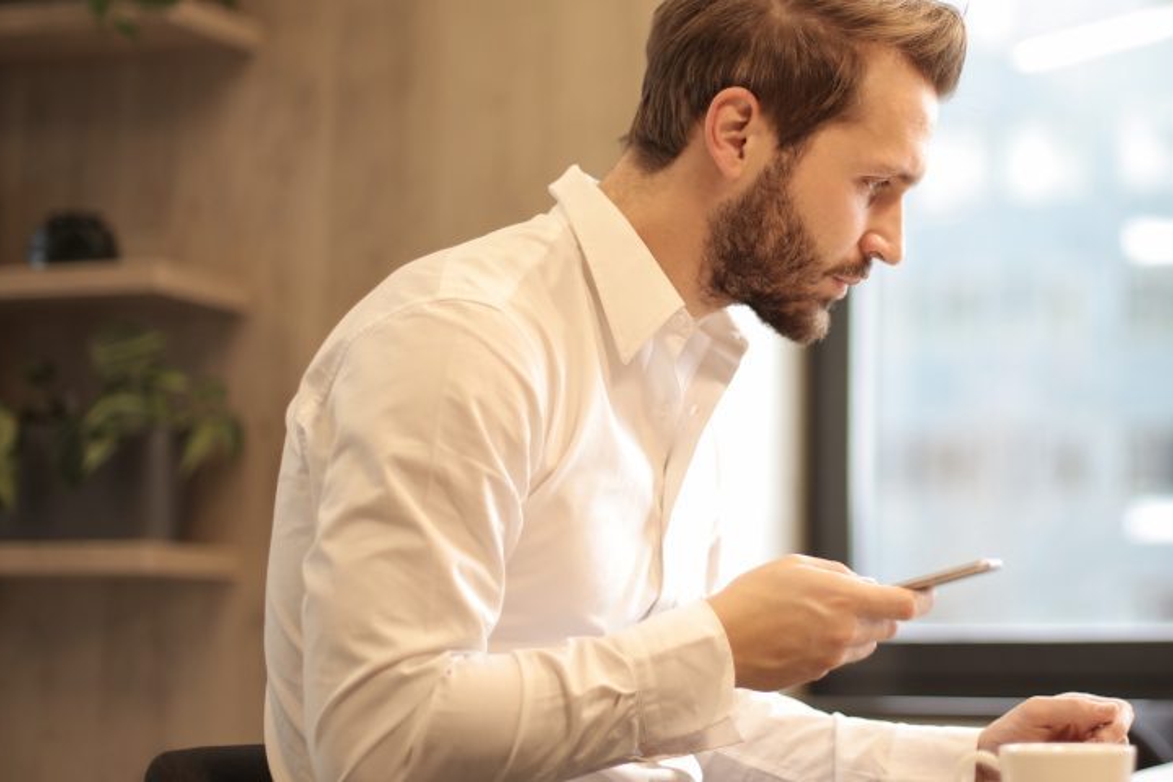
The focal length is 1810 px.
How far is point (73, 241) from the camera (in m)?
3.08
